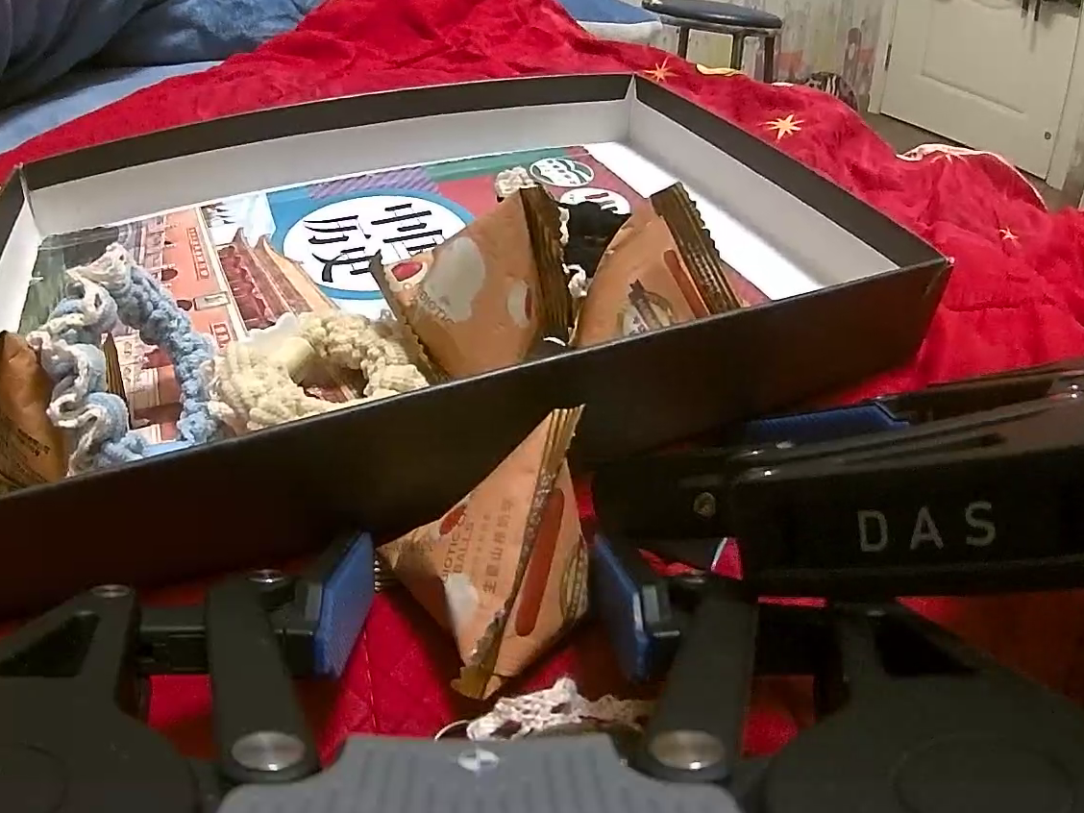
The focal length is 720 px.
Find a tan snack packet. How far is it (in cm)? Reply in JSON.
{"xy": [497, 568], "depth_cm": 13.0}
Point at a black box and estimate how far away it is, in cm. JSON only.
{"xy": [854, 286], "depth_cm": 18.4}
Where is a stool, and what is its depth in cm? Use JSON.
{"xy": [683, 13], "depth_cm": 122.7}
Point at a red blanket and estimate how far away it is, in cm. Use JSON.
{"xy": [1042, 286], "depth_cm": 27.4}
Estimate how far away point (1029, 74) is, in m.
1.85
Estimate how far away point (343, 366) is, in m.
0.20
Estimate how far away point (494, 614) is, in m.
0.12
